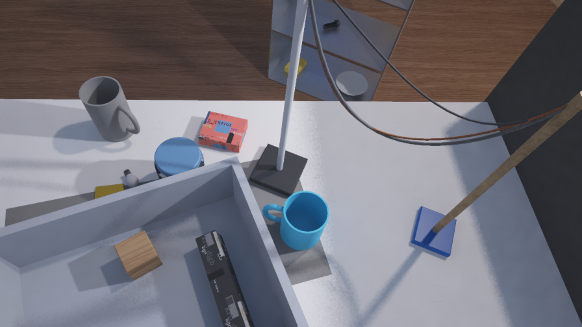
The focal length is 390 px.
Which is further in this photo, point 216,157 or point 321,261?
point 216,157

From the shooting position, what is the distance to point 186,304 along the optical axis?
25.10 inches

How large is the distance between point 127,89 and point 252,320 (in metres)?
1.461

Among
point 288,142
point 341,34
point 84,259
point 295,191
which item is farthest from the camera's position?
point 341,34

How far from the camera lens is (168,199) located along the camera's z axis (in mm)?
656

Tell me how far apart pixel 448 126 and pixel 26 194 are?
87.7 cm

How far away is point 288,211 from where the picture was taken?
71.7cm

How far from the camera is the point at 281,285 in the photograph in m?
0.553

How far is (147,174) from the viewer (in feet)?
2.481

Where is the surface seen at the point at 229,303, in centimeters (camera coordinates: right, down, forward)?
(-9.5, 21.7, 60.3)

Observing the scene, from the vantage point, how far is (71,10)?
6.582 ft

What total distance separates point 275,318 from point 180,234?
222 millimetres

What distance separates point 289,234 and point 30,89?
64.17 inches

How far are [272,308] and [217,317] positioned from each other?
0.090m

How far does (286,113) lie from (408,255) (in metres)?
0.355

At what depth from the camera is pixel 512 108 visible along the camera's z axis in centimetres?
85.6

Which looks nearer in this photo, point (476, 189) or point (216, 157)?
point (476, 189)

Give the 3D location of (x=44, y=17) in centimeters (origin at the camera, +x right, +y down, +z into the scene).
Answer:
(-124.5, -73.7, 196.1)

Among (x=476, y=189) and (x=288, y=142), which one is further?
(x=288, y=142)

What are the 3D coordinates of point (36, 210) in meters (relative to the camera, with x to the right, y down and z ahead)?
(-0.458, 0.085, 0.698)

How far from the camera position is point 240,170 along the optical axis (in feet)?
2.111

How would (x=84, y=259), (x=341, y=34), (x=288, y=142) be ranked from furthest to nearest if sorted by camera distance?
(x=341, y=34)
(x=288, y=142)
(x=84, y=259)

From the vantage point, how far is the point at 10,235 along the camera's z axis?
0.557 m
